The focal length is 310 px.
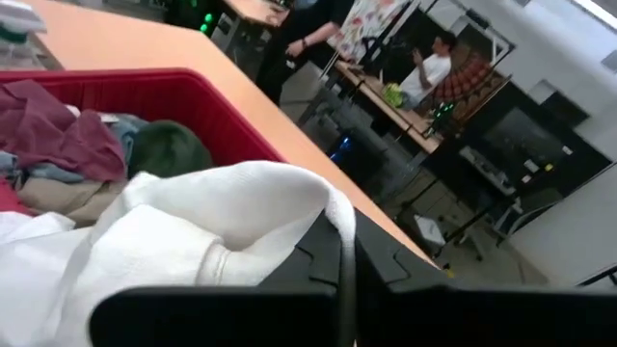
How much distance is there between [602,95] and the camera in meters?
3.19

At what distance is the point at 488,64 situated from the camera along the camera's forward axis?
3.07 m

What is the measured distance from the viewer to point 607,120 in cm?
327.0

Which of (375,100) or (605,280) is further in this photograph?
(605,280)

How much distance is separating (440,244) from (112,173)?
3.17m

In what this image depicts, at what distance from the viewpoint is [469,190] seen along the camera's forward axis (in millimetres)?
3026

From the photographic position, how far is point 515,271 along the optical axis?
4.16 meters

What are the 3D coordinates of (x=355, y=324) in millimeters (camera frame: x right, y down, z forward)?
(13, 40, 81)

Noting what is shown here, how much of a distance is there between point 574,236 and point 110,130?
209.27 inches

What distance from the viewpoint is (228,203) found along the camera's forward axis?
0.428 ft

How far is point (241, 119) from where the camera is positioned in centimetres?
69.0

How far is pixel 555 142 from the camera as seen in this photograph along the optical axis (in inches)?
94.73

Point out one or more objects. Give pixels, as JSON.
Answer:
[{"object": "white garment", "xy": [288, 208]}]

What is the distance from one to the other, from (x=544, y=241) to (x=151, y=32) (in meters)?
5.21

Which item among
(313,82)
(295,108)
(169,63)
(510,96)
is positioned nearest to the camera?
(169,63)

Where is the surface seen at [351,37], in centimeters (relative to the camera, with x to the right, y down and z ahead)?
(69.3, -213.3, 489.3)

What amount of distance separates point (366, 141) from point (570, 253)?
3.52 meters

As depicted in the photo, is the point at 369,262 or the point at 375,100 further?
the point at 375,100
